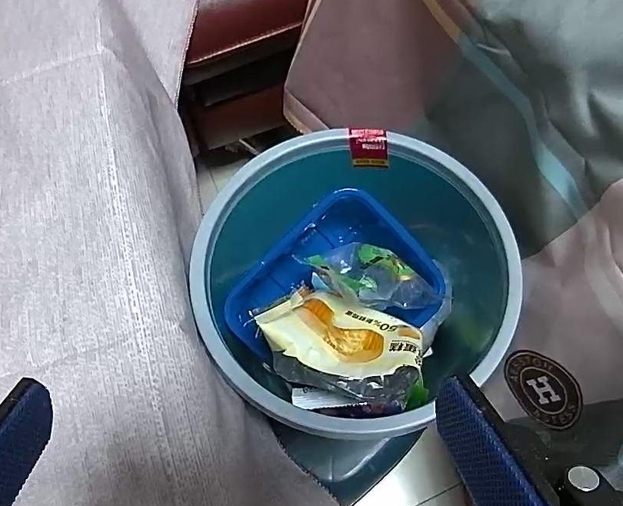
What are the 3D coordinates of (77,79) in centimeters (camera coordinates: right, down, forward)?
(-18.1, -13.8, 32.2)

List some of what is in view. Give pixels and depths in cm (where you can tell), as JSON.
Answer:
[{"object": "plaid sheet", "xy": [597, 22], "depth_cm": 21.8}, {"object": "blue trash bin", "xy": [209, 322], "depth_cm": 29.7}, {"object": "blue plastic tray", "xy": [351, 222], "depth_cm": 35.8}, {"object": "yellow snack wrapper", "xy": [344, 337], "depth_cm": 31.0}, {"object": "clear green-printed wrapper", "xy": [368, 272]}]

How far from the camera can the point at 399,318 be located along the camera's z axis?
354 mm

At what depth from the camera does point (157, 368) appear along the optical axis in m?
0.228

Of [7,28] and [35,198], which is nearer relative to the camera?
[35,198]

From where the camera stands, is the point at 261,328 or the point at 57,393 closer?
the point at 57,393

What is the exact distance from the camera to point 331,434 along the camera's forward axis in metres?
0.269

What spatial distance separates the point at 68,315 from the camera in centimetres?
23.7

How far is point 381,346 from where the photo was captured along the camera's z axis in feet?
0.993

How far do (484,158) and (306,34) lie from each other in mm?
199

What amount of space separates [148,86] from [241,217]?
0.160 metres

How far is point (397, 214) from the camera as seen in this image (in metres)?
0.425

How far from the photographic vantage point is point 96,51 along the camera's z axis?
0.341 meters

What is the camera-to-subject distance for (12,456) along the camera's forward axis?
0.256 feet

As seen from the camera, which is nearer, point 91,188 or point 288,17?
point 91,188

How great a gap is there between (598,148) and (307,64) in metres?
0.284

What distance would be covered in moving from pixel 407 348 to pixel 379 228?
3.82 inches

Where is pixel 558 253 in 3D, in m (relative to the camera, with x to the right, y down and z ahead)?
(0.173, 0.001, 0.298)
